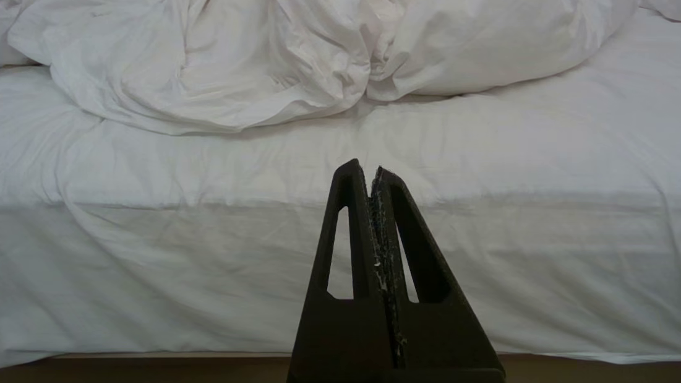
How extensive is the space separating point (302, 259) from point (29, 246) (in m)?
0.285

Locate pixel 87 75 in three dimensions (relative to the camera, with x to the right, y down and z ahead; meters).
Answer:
(-0.331, -0.151, 0.522)

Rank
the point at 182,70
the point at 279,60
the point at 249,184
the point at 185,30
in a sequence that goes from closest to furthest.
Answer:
the point at 249,184
the point at 279,60
the point at 182,70
the point at 185,30

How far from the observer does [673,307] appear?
0.427m

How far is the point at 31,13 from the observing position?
549 mm

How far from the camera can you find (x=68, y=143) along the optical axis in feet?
1.387

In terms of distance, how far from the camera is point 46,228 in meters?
0.404

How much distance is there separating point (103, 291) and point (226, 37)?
0.332 meters

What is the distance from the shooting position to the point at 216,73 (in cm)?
45.9

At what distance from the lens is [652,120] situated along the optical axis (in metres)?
0.447

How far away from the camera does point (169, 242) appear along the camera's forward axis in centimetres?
40.5

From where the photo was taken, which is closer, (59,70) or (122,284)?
(122,284)

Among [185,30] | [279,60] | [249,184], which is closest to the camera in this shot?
[249,184]

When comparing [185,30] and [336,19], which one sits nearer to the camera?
[336,19]

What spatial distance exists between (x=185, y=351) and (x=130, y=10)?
0.494 m

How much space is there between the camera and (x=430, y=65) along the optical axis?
43.4 cm

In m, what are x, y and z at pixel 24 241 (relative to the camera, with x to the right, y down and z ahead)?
(-0.327, 0.052, 0.410)

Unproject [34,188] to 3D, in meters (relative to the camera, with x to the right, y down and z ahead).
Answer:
(-0.305, -0.003, 0.395)

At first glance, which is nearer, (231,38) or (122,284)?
(122,284)

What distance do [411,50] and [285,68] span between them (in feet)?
0.433

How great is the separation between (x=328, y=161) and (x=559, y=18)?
0.314 m

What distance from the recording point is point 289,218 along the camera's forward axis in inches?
15.31

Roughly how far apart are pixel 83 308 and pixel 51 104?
0.817ft
